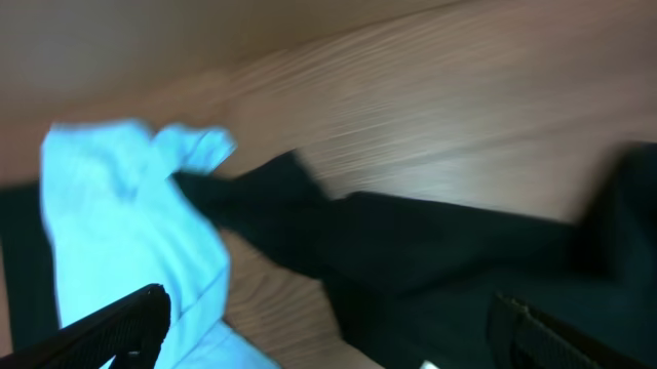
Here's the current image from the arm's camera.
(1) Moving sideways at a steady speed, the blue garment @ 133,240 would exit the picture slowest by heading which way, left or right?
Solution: right
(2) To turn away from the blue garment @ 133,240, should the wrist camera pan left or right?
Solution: right
